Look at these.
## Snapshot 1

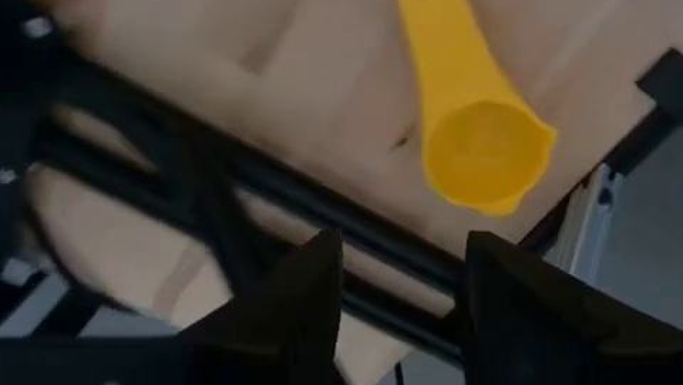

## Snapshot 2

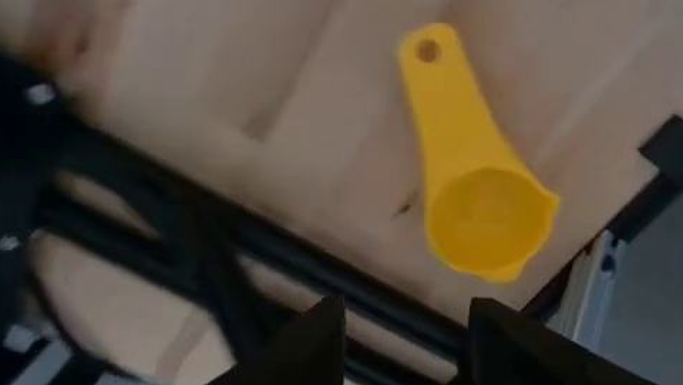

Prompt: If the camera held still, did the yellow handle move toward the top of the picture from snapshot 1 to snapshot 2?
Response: No

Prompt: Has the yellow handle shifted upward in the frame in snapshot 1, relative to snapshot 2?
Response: Yes

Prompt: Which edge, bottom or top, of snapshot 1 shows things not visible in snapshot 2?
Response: Bottom

